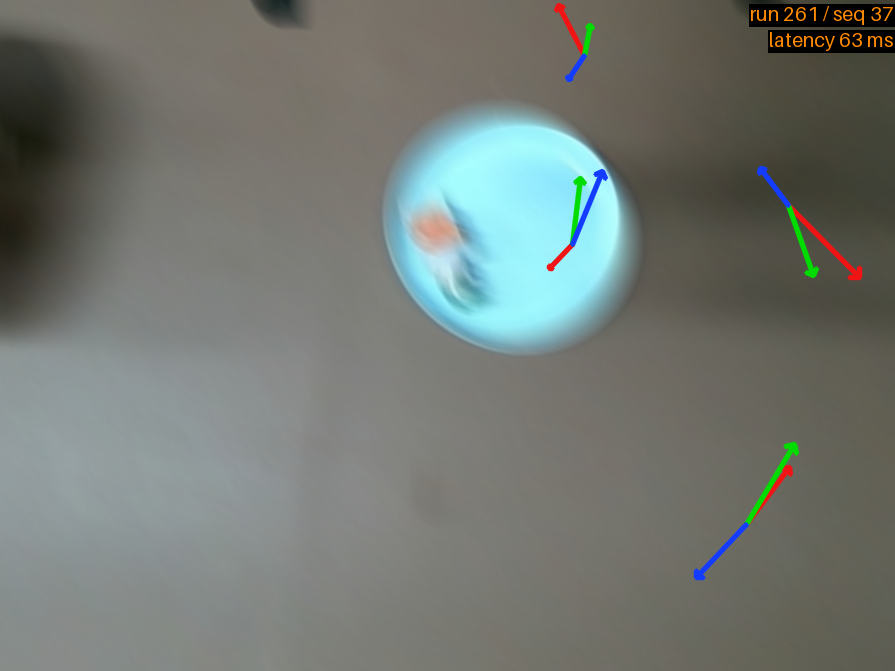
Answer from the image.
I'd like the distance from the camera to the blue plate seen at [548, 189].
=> 23.3 inches
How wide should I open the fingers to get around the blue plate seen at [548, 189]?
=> 7.3 inches
